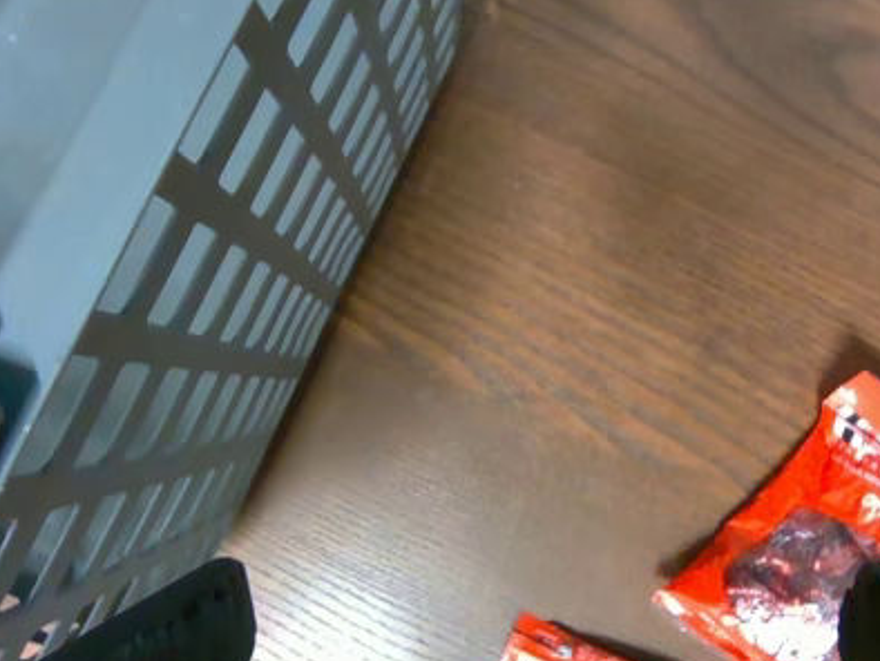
- Would the gripper still be short of the grey plastic basket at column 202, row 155 after advancing 50 mm in the direction it points?
= Yes.
- alignment move for the grey plastic basket? (in millimeters)
= left: 73 / up: 40
